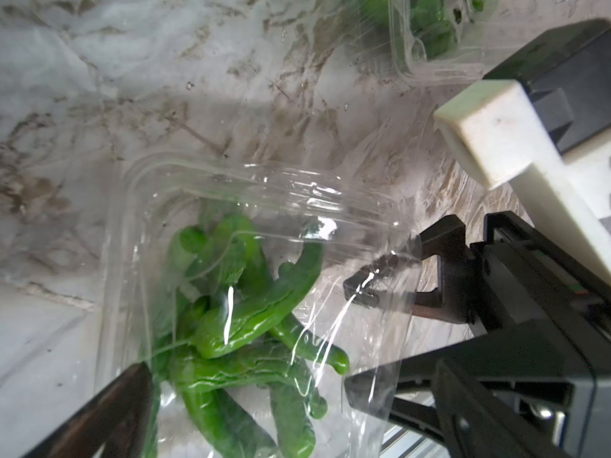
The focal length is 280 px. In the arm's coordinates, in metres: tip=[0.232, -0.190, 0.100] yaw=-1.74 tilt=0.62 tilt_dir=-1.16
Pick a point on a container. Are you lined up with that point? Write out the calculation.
Container: at (180, 201)
Where the gripper would land, going straight down: (256, 325)
Offset right in the image: about -0.020 m
Offset up in the image: about 0.047 m
Image right, in the arm's axes = (cos(yaw), sin(yaw)) = (cos(-1.74), sin(-1.74)) = (-0.168, -0.986)
Image up, in the arm's axes = (-sin(yaw), cos(yaw)) = (0.986, -0.168)
Move = offset right * image right + offset up * image up = -0.020 * (-0.168, -0.986) + 0.047 * (0.986, -0.168) = (0.050, 0.012) m
Goal = tip + move = (0.232, -0.190) + (0.050, 0.012) = (0.282, -0.178) m
Length of the move = sqrt(0.050^2 + 0.012^2) = 0.051 m
Lined up (within 0.02 m)? 0.051 >= 0.02, so no
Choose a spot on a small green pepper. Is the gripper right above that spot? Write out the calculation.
Small green pepper: at (225, 332)
Where the gripper would land, going straight down: (256, 325)
Offset right in the image: about -0.013 m
Offset up in the image: about -0.001 m
Image right, in the arm's axes = (cos(yaw), sin(yaw)) = (cos(-1.74), sin(-1.74)) = (-0.168, -0.986)
Image up, in the arm's axes = (-sin(yaw), cos(yaw)) = (0.986, -0.168)
Move = offset right * image right + offset up * image up = -0.013 * (-0.168, -0.986) + (-0.001) * (0.986, -0.168) = (0.001, 0.013) m
Goal = tip + move = (0.232, -0.190) + (0.001, 0.013) = (0.233, -0.177) m
Length of the move = sqrt(0.001^2 + 0.013^2) = 0.013 m
Lined up (within 0.02 m)? 0.013 < 0.02, so yes
